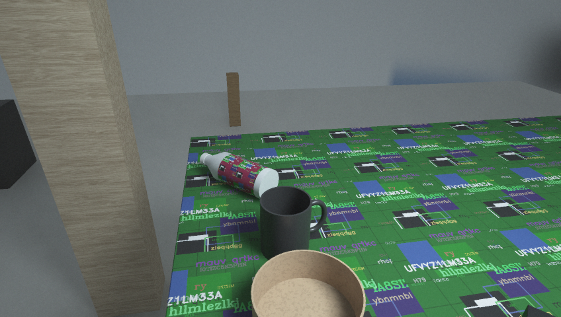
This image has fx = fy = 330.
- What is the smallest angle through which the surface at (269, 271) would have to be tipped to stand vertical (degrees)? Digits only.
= 1
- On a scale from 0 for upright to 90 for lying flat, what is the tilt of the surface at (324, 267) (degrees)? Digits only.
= 1
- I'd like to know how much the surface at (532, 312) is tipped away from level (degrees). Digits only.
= 0
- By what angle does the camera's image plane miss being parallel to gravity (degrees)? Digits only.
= 28
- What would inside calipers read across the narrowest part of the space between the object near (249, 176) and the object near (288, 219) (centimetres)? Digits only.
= 9
